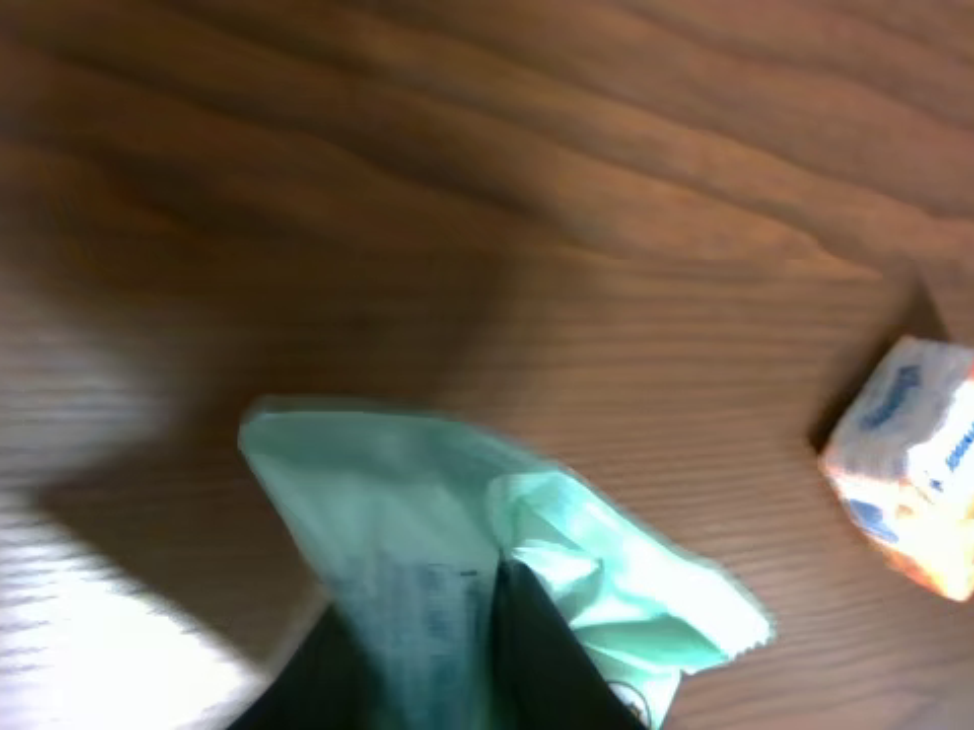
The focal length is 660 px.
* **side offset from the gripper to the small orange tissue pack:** 138 mm to the right
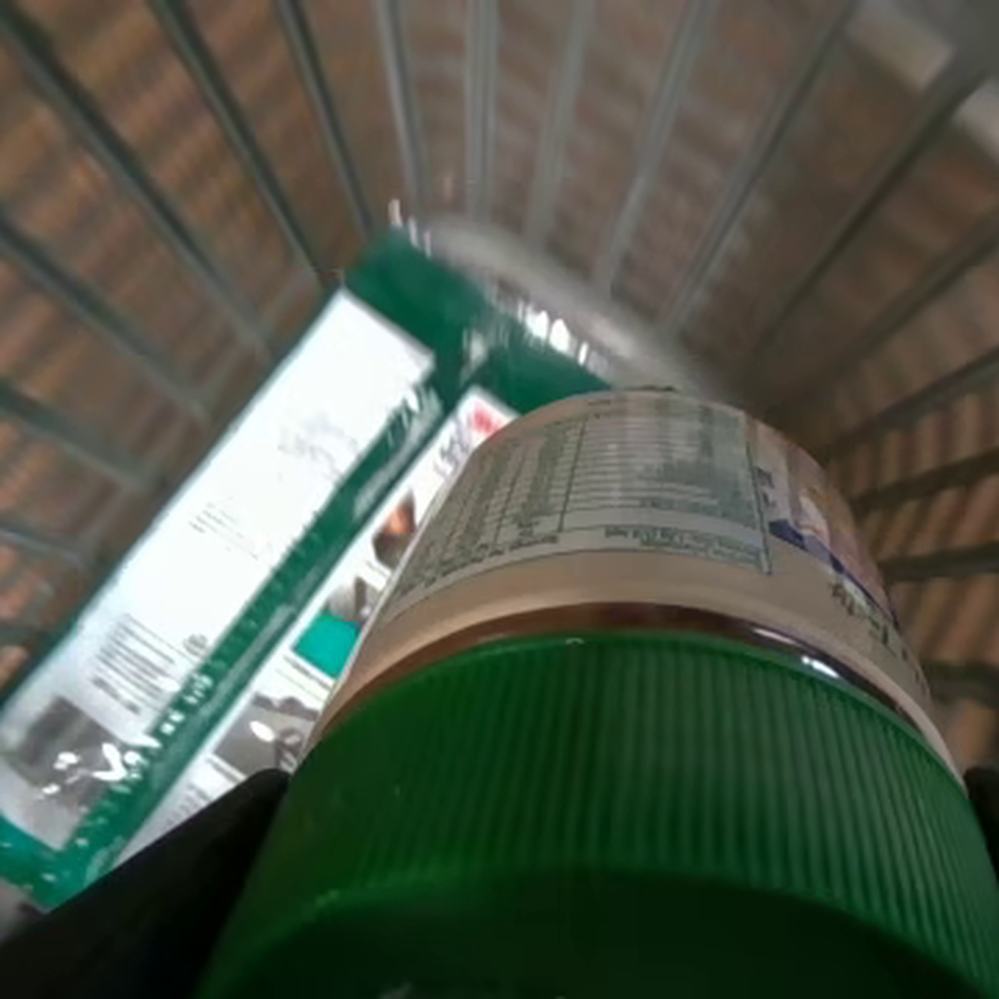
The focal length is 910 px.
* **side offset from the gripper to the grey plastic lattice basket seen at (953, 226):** 96 mm to the right
